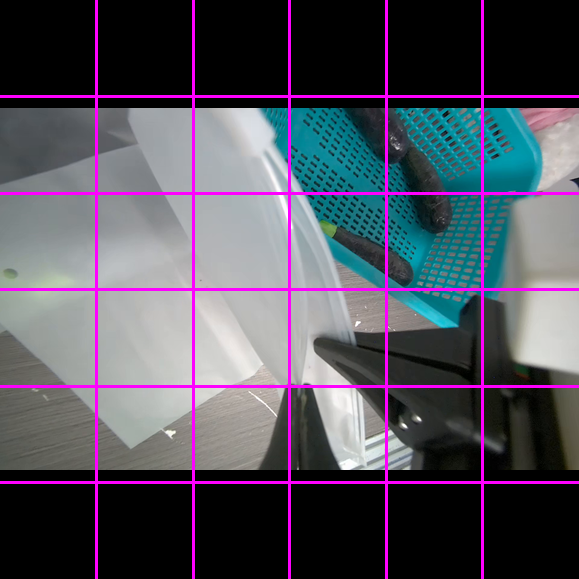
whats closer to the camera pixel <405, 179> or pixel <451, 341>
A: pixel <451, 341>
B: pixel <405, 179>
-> A: pixel <451, 341>
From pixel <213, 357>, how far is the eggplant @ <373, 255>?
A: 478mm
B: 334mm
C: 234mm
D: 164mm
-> C: 234mm
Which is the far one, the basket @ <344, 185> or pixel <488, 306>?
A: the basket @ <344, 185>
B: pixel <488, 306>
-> A: the basket @ <344, 185>
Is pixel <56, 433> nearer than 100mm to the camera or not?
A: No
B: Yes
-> A: No
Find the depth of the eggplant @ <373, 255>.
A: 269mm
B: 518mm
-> A: 269mm
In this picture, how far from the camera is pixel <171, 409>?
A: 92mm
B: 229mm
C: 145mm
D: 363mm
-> B: 229mm
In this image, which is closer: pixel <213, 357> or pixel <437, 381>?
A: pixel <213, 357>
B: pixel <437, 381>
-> B: pixel <437, 381>
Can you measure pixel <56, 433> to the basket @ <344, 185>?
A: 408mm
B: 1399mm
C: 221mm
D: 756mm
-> A: 408mm
